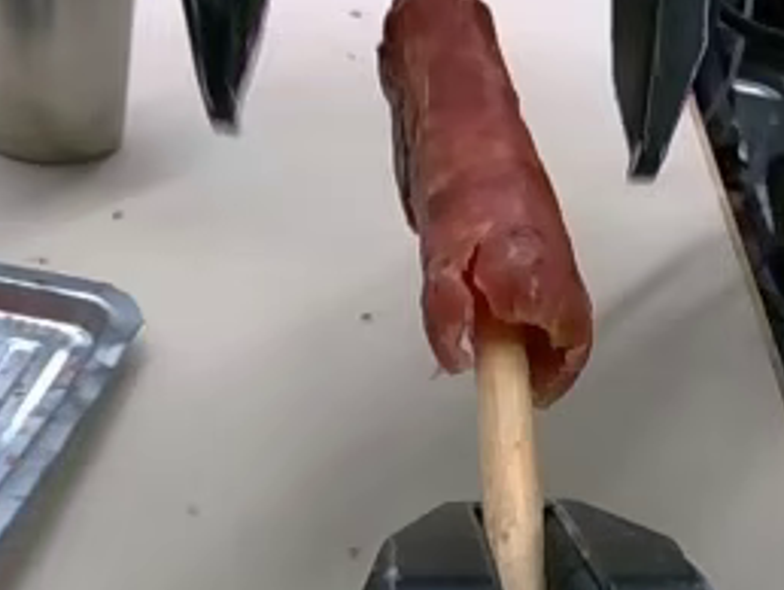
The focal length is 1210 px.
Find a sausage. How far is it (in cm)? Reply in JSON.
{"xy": [478, 199], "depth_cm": 12.6}
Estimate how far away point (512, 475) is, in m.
0.101
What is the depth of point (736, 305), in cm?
35.9
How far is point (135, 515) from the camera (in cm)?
25.3
